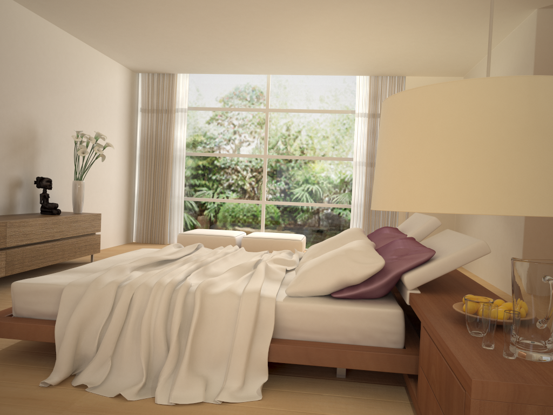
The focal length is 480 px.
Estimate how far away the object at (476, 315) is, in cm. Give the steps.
Endpoints: (477, 296), (477, 336)
Actual size ≈ 15.8 cm
Size in pixels = 336 - 296 = 40 px
Distance = focal length × actual size / size in pixels = 480 × 15.8 / 40 = 189.6 cm
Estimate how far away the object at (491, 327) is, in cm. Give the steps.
Endpoints: (490, 303), (489, 349)
Actual size ≈ 16.2 cm
Size in pixels = √((490 - 489)² + (349 - 303)²) = 46 px
Distance = focal length × actual size / size in pixels = 480 × 16.2 / 46 = 169.0 cm
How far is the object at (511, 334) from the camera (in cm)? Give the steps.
Endpoints: (513, 310), (508, 358)
Actual size ≈ 16.2 cm
Size in pixels = √((513 - 508)² + (358 - 310)²) = 48 px
Distance = focal length × actual size / size in pixels = 480 × 16.2 / 48 = 162.0 cm
